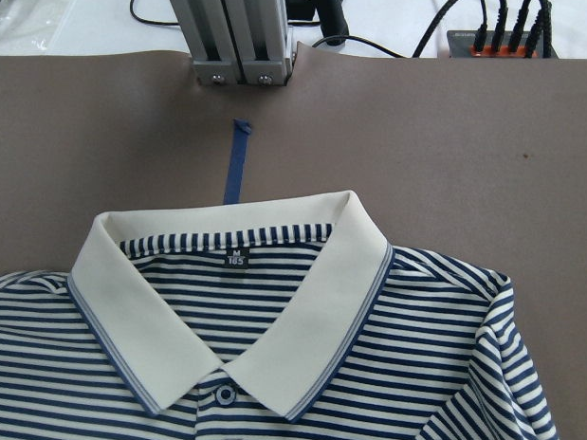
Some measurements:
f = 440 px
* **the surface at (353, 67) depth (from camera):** 317mm
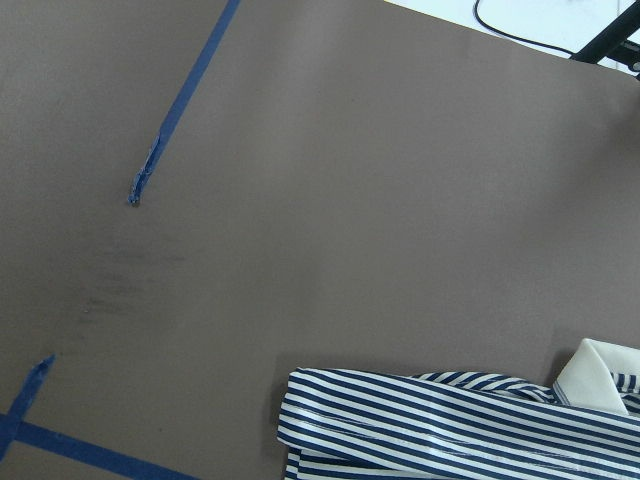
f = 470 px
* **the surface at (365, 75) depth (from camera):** 378mm
